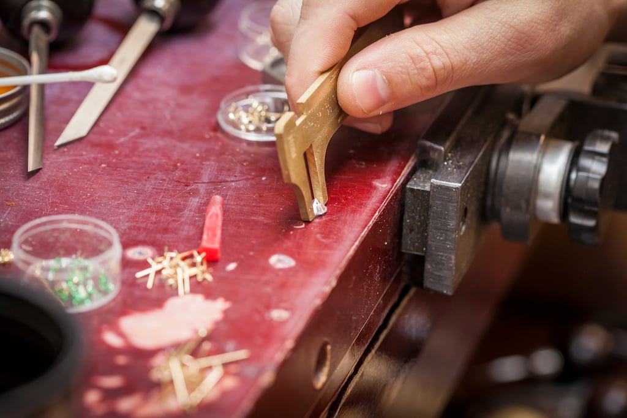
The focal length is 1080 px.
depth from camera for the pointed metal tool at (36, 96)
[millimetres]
436 mm

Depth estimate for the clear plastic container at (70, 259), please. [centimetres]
35.5 cm

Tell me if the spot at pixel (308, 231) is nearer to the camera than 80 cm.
Yes

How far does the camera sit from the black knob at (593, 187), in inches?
16.4 in

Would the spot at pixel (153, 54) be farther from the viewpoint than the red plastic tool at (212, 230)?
Yes

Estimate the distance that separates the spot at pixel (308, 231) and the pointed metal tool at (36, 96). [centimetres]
13.8 cm

